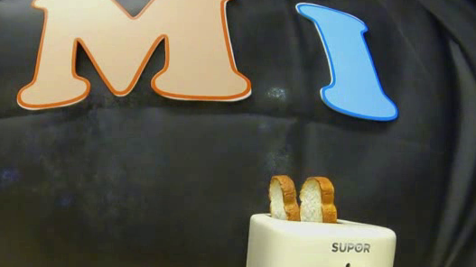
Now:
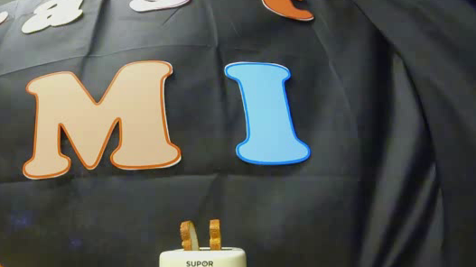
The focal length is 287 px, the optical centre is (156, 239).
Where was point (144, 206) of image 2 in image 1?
[199, 152]
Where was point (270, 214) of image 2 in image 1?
[360, 178]
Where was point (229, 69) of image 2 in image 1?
[302, 8]
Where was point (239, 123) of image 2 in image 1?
[321, 64]
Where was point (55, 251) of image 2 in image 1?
[60, 215]
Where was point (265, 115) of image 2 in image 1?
[347, 62]
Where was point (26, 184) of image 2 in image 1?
[21, 120]
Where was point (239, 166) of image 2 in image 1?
[324, 113]
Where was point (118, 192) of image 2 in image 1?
[160, 130]
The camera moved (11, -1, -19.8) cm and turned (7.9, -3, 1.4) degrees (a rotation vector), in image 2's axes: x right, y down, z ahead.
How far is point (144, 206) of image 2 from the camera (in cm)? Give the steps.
Same point in image 1: (199, 152)
Lens distortion: too large to triangulate
Depth: about 62.5 cm
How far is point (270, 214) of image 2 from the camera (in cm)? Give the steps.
Same point in image 1: (360, 178)
Lens distortion: too large to triangulate
Depth: about 57.2 cm
